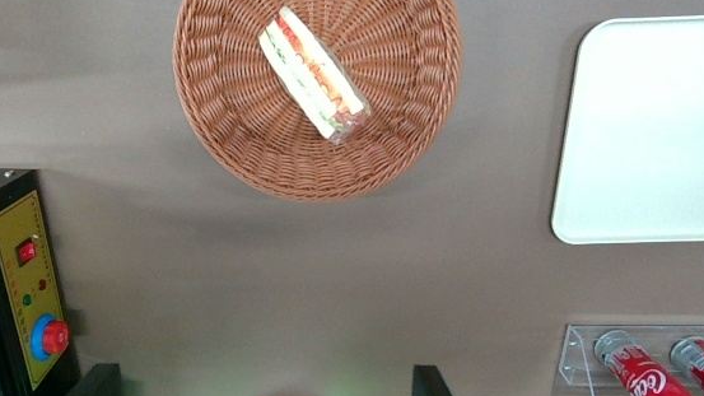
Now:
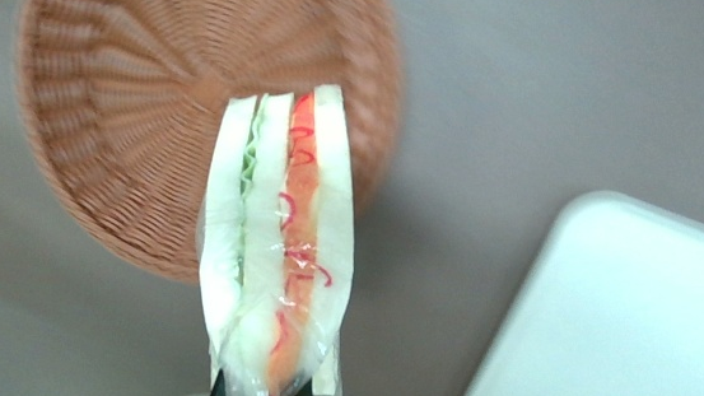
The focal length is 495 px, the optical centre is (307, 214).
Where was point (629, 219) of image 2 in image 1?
[622, 31]
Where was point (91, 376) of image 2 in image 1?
[290, 304]
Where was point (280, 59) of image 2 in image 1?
[355, 22]
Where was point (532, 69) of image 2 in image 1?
out of view
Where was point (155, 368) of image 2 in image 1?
[336, 277]
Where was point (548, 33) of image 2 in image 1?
out of view
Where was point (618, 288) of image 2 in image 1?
[630, 80]
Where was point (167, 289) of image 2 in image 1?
[325, 218]
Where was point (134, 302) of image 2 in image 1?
[304, 238]
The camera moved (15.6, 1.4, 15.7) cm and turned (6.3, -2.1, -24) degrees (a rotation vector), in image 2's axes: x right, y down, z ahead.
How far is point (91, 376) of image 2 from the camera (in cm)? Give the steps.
Match in image 1: (290, 304)
Lens distortion: small
Corrected for the turn = (290, 304) rotated by (-6.3, 2.1, 24) degrees = (260, 348)
Parallax in x = 260 - 91 = 169 px
Pixels from centre = 260 - 307 = -47 px
Depth = (focal length * move right - pixels from centre * move ahead) / parallax = (495 * 15.6 - (-47) * 15.7) / 169 = (7722 - (-737.9)) / 169 = 8459.9 / 169 = 50.1 cm
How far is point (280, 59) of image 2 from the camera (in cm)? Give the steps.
Match in image 1: (355, 22)
Lens distortion: small
Corrected for the turn = (355, 22) rotated by (-6.3, 2.1, 24) degrees = (432, 118)
Parallax in x = 432 - 280 = 152 px
Pixels from centre = 432 - 307 = 125 px
Depth = (focal length * move right - pixels from centre * move ahead) / parallax = (495 * 15.6 - 125 * 15.7) / 152 = (7722 - 1962.5) / 152 = 5759.5 / 152 = 37.9 cm
